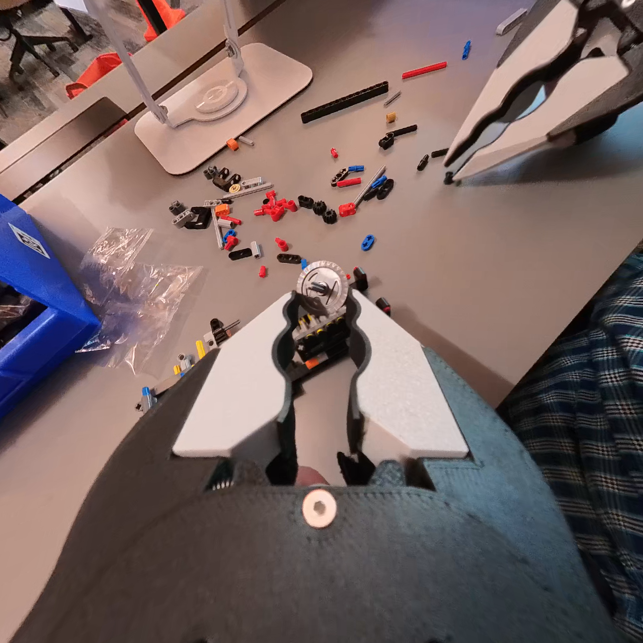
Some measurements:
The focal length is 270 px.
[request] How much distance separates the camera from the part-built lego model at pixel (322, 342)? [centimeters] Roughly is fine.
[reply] I'd estimate 18 cm.
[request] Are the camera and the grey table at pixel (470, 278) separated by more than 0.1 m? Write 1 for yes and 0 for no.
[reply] 1
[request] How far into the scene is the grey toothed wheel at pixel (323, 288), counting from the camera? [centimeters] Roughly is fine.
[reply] 14 cm from the camera.
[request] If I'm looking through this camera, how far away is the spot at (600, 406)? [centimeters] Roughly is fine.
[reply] It's about 18 cm away.
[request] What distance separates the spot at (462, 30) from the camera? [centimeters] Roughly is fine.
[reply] I'd estimate 32 cm.
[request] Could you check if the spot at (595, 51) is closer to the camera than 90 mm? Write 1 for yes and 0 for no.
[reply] 0
